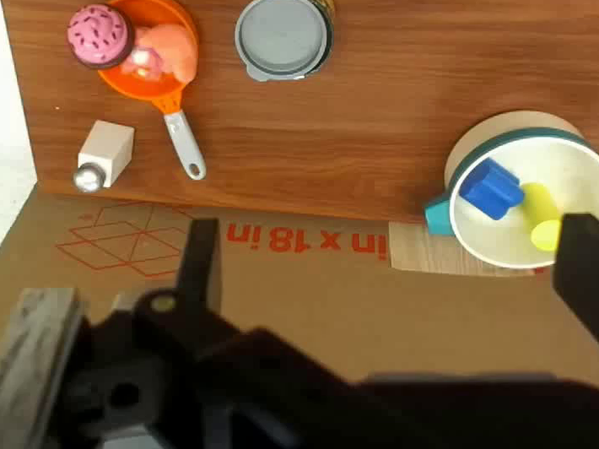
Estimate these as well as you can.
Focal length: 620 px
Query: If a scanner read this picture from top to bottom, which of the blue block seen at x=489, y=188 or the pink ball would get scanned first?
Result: The pink ball
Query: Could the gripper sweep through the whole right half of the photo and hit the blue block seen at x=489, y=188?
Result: Yes
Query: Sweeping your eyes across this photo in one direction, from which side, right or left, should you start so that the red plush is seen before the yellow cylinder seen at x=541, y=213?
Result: Left
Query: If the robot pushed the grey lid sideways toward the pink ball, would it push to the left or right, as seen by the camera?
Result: Left
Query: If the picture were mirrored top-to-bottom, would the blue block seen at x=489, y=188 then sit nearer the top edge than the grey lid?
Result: Yes
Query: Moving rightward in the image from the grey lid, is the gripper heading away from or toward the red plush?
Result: Away from
